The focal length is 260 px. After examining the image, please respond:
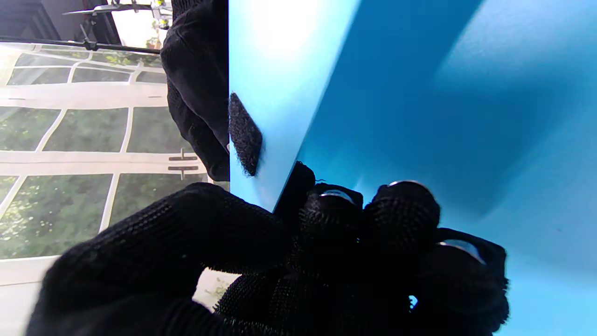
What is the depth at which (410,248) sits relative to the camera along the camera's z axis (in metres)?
0.07

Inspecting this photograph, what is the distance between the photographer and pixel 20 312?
0.37m

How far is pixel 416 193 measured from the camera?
0.254ft

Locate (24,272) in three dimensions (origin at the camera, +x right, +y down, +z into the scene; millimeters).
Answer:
(-436, 153, 408)

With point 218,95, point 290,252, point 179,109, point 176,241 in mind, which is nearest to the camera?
point 176,241

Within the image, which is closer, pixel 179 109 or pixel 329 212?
pixel 329 212

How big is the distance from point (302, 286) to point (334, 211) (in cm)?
2.6

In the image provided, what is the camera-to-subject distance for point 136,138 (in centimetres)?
68.2

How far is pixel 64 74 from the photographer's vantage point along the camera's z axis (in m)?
0.79

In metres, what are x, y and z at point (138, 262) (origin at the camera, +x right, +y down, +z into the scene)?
(-0.034, 0.018, 0.056)

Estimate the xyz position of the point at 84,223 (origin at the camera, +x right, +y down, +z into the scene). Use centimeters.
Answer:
(-39.5, 8.6, 48.2)

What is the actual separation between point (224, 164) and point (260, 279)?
0.13 meters

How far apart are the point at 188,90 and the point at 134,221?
0.10 metres

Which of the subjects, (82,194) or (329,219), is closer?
(329,219)

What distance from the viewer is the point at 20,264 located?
1.357 ft

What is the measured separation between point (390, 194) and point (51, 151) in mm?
774

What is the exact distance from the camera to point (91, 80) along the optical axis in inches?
31.41

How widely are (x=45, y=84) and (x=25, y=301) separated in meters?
0.65

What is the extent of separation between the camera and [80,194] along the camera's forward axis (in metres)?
0.52

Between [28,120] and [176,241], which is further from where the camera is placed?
[28,120]

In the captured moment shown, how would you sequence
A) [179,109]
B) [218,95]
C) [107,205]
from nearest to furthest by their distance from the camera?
1. [218,95]
2. [179,109]
3. [107,205]

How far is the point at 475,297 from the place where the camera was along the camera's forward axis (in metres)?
0.06

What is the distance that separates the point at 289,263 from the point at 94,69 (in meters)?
1.07
